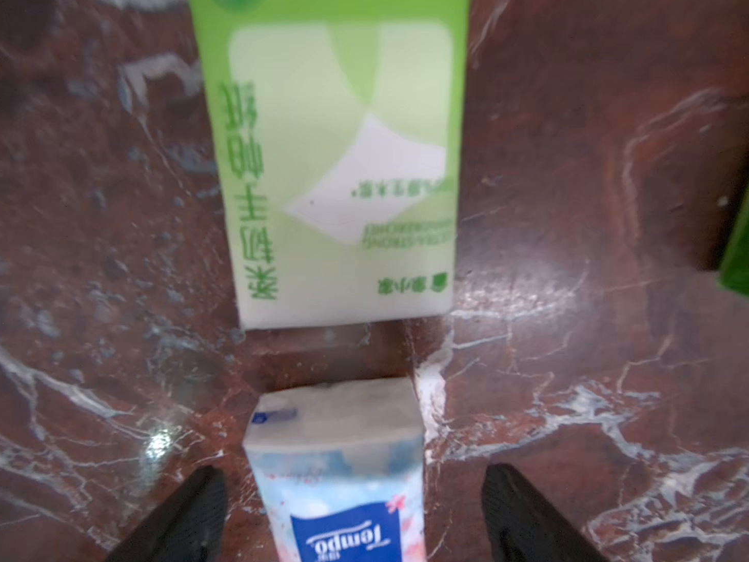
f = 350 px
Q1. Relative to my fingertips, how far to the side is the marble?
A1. Looks like 9.7 cm left.

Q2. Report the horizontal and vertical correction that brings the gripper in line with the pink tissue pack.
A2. Go 0.4 cm left and 1.1 cm down.

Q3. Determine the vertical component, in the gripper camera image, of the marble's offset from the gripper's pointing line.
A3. 5.2 cm up relative to the gripper axis.

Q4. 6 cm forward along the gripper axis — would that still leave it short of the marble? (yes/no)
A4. no

